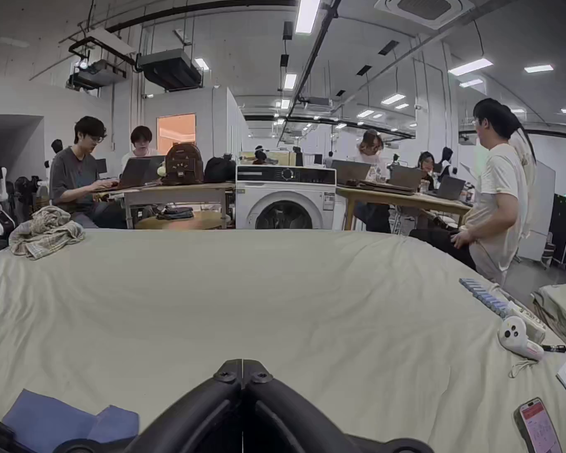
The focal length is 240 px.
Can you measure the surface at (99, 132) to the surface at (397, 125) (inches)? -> 327.5in
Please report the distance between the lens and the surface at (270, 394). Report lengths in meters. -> Around 0.066m.
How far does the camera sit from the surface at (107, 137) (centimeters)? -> 456.8cm from the camera.
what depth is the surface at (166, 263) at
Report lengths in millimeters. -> Maybe 572mm.
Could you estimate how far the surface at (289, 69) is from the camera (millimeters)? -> 6485mm from the camera.
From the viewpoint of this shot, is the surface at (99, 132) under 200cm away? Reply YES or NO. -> YES.
